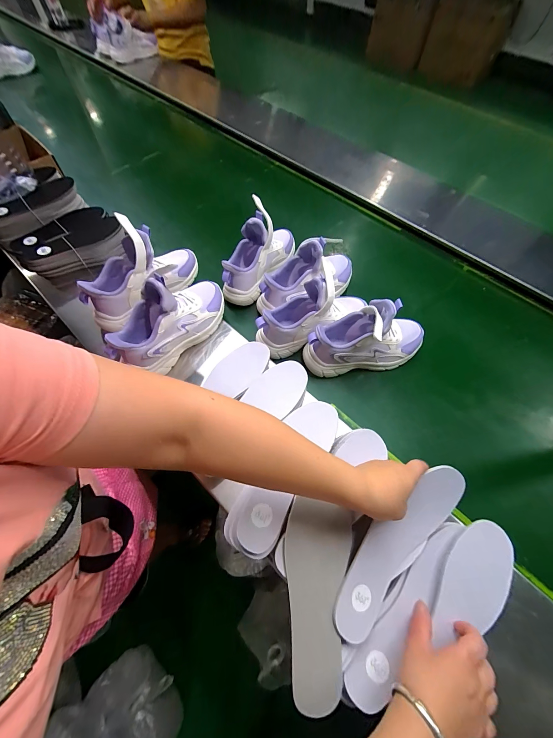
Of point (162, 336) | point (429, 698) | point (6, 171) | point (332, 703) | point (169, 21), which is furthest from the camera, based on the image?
point (169, 21)

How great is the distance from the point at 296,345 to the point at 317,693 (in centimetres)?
47.9

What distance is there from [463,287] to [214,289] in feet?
1.96

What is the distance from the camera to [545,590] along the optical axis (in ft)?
1.32

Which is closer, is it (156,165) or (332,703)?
(332,703)

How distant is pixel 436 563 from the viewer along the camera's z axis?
1.171 feet

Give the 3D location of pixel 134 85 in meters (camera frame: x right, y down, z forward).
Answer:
(-0.551, -1.102, 1.089)

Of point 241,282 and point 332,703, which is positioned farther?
point 241,282

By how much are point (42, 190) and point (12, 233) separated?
125 mm

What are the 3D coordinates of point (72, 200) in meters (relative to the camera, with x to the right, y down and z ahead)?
(-0.488, -0.402, 0.668)

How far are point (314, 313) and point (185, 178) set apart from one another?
0.81m

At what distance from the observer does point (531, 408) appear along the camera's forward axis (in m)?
0.55

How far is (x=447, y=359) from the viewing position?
595 mm

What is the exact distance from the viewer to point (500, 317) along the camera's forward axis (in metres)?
0.64

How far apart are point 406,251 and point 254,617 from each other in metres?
1.07

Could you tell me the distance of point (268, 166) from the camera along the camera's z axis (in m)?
0.91

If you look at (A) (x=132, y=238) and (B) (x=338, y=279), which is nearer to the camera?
(A) (x=132, y=238)

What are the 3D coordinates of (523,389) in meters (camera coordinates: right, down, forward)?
(0.496, 0.041, 0.563)

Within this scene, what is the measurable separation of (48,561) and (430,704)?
1.150 feet

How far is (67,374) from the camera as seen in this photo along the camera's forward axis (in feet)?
0.54

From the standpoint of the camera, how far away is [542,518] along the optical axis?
53.0cm

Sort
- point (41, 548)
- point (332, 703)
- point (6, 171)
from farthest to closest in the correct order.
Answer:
1. point (6, 171)
2. point (332, 703)
3. point (41, 548)

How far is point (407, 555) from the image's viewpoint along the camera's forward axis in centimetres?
35.3
